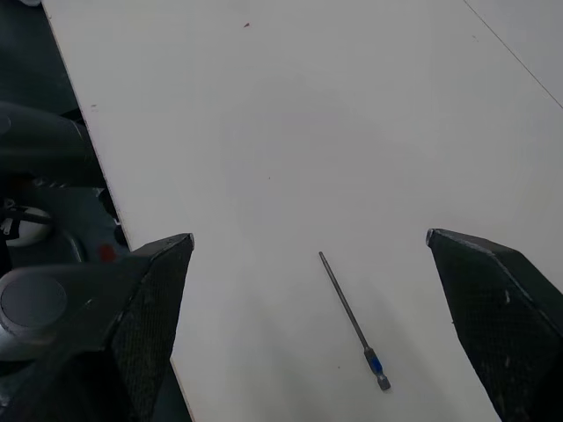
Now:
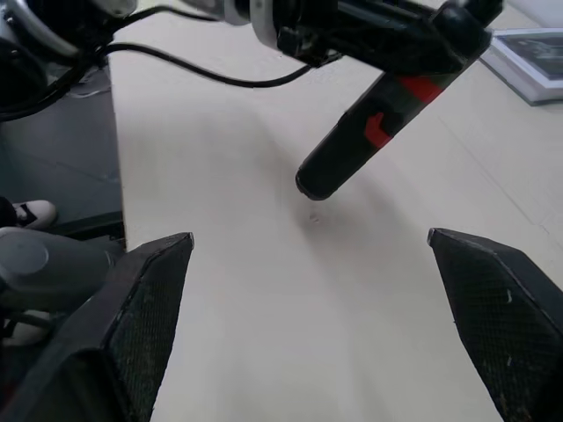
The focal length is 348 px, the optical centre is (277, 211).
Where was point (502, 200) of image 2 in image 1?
out of view
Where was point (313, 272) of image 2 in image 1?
[245, 64]
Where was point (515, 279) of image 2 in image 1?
on the gripper
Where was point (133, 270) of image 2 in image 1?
on the gripper
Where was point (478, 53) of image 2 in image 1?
out of view
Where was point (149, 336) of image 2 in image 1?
on the gripper
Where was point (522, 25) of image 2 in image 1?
out of view
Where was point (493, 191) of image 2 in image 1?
out of view
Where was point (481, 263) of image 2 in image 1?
on the gripper
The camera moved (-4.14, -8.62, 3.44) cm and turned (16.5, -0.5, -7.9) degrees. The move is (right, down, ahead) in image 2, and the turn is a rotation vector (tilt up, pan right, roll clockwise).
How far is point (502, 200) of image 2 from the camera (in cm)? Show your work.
In image 1: out of view, so can't triangulate
Estimated depth ≈ 35.4 cm
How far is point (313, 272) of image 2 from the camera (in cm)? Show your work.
In image 1: (245, 64)
Lens distortion: small
Corrected for the turn = (245, 64) rotated by (-16.5, 0.5, 7.9) degrees = (263, 169)
Shift in y = 169 − 272 = -103 px
Pixels from centre = 169 − 211 = -42 px
Depth = (focal length × move down − pixels from centre × move ahead) ÷ shift = (348 × (-8.62) − (-42) × 3.44) ÷ (-103) = (-2999.76 − (-144.48)) ÷ (-103) = -2855.28 ÷ (-103) = 27.7 cm
